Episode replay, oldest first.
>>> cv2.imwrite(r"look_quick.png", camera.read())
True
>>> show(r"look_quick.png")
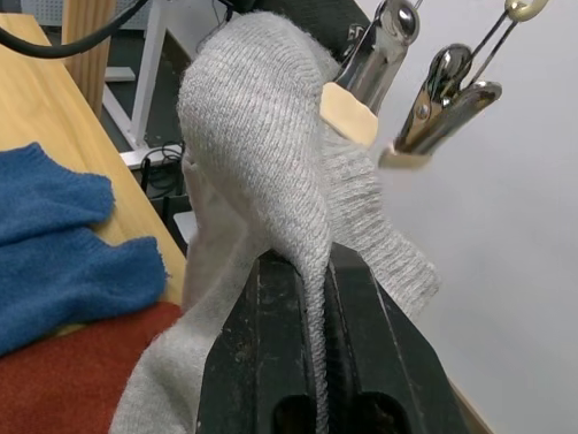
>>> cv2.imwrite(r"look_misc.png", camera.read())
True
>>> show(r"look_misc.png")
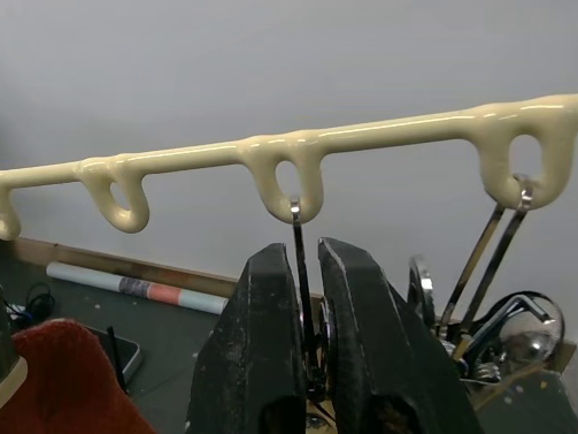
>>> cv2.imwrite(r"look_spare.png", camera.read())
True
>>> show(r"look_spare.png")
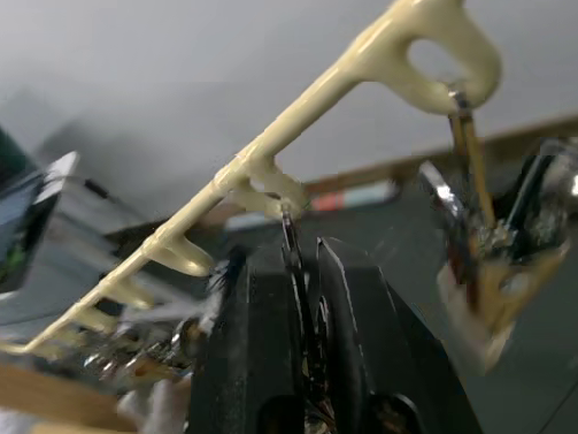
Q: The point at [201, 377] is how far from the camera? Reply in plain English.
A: 6.5 centimetres from the camera.
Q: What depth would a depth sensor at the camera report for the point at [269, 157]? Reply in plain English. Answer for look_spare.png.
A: Around 9.3 centimetres.
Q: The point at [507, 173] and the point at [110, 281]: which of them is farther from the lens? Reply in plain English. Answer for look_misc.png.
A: the point at [110, 281]
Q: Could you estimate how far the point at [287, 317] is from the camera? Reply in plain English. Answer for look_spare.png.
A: Depth: 6.9 centimetres.
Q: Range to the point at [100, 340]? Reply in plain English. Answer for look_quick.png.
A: 25.9 centimetres, roughly.
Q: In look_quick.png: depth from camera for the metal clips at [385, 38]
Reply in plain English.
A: Looks like 13.5 centimetres.
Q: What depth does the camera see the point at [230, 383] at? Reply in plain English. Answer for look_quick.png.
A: The camera is 6.2 centimetres from the point at [230, 383].
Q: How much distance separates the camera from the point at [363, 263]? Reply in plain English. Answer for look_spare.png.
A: That's 8.3 centimetres.
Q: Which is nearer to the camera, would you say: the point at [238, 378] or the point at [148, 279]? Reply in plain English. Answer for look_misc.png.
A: Should be the point at [238, 378].
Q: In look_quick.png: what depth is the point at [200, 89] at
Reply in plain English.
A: I'd say 8.6 centimetres.
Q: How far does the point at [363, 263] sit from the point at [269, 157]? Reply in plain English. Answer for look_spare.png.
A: ~2.9 centimetres
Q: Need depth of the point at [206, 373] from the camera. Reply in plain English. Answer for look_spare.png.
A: Roughly 6.5 centimetres from the viewpoint.
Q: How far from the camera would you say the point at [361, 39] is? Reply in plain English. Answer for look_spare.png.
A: Close to 7.9 centimetres.
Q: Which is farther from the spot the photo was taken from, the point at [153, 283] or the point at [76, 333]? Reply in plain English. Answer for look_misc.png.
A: Looks like the point at [153, 283].
